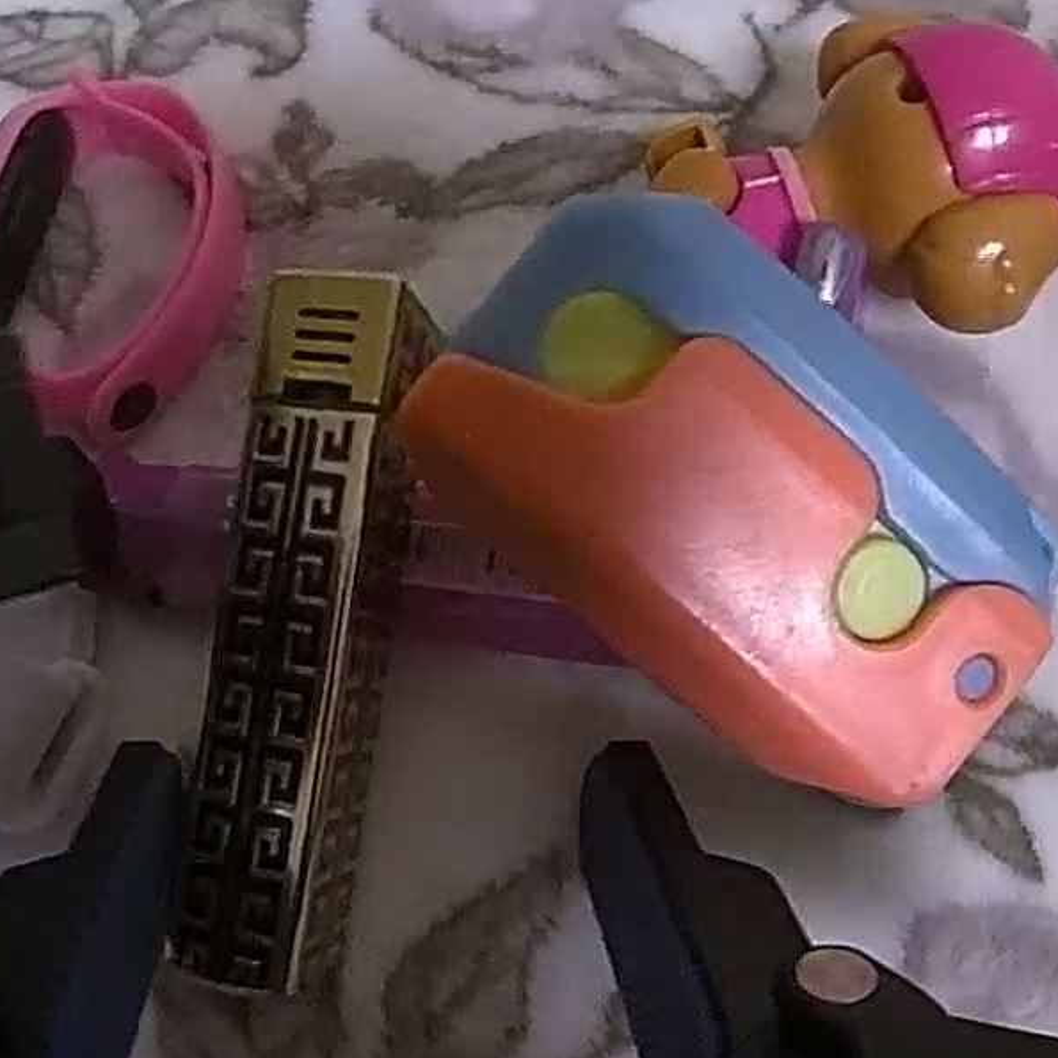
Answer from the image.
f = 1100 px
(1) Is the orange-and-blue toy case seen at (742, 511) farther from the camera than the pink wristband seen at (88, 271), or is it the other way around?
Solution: the pink wristband
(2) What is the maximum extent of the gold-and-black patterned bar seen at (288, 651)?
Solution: 7.9cm end to end.
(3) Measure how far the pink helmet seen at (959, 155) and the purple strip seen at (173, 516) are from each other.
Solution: The distance is about 11.0cm.
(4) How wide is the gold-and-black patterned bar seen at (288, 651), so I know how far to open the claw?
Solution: The gold-and-black patterned bar seen at (288, 651): about 1.9cm.
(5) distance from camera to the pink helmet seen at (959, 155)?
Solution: I'd estimate 11.1cm.
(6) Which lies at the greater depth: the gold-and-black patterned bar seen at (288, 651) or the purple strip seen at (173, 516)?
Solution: The purple strip is farther.
